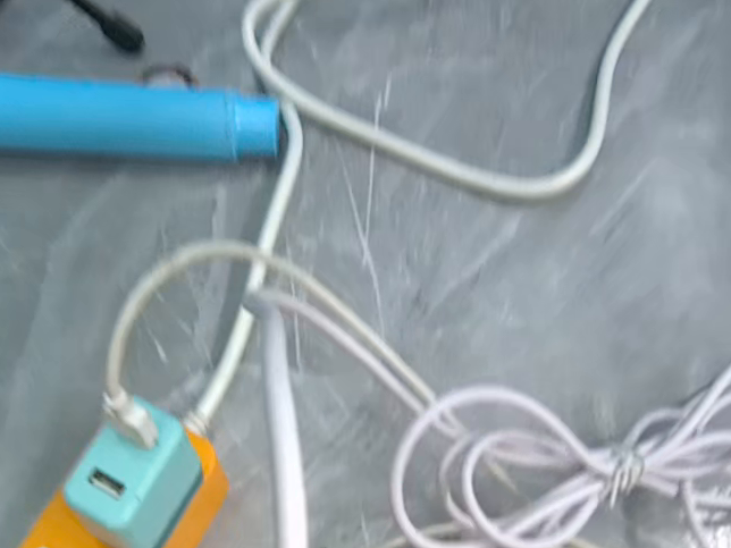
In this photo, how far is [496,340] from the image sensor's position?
34.6 centimetres

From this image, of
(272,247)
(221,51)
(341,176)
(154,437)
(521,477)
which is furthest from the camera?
(221,51)

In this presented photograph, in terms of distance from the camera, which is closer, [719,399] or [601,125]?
[719,399]

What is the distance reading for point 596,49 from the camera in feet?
1.451

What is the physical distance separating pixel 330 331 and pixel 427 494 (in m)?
0.076

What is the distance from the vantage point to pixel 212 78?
1.414 feet

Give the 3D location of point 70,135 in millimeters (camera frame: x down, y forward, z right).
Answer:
(-63, 382, -148)

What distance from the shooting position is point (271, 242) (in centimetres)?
35.3

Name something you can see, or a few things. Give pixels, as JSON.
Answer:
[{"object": "charging cable", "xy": [288, 506]}]

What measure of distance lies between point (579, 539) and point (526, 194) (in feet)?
0.525

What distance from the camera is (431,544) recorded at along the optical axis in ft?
0.895

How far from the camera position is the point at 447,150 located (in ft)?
1.326

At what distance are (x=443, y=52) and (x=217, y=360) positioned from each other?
0.679 feet

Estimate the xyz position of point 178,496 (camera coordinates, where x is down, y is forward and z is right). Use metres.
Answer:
(0.073, 0.253, -0.066)

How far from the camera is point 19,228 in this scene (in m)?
0.378

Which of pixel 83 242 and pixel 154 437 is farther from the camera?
pixel 83 242

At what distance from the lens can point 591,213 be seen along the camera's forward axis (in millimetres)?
383

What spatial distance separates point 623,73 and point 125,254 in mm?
271
